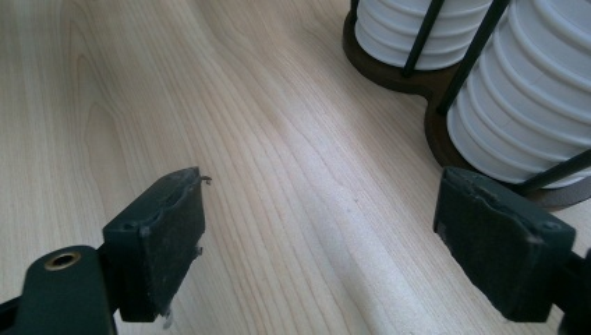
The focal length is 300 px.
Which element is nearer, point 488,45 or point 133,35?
point 488,45

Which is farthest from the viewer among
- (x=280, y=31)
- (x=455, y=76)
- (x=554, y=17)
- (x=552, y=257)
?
(x=280, y=31)

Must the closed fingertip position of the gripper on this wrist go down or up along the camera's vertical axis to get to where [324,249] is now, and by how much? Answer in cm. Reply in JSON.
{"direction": "down", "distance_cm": 3.9}

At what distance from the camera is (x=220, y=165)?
0.198 metres

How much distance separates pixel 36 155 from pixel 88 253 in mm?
197

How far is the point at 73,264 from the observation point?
0.061 m

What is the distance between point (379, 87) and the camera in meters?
0.222

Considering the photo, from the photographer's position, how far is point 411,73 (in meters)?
0.206

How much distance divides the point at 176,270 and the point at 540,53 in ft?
0.489

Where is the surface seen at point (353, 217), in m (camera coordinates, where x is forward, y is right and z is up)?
(0.178, 0.034, -0.029)

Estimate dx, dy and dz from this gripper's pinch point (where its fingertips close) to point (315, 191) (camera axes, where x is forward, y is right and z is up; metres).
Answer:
(0.074, 0.004, -0.009)

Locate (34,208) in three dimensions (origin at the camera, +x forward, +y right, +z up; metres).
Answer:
(0.189, -0.164, -0.026)

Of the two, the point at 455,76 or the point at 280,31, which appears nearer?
the point at 455,76

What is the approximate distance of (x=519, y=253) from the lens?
2.53 inches

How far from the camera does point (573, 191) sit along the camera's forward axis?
16.5 centimetres

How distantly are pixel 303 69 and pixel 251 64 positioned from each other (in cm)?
4.1

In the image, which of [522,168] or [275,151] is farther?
[275,151]

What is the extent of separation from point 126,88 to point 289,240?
174mm

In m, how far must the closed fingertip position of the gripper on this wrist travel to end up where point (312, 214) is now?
0.071

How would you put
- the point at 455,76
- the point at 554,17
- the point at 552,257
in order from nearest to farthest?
the point at 552,257
the point at 554,17
the point at 455,76

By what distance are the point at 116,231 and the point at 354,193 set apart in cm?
14.3

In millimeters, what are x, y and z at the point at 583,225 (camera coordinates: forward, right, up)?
(170, 163, -33)

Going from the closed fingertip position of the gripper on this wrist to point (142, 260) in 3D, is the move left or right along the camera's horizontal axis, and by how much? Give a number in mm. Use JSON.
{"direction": "left", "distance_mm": 41}

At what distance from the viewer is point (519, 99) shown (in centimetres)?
13.3

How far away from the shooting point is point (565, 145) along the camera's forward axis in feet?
0.430

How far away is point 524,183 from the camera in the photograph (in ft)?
0.520

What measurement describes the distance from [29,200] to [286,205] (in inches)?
6.46
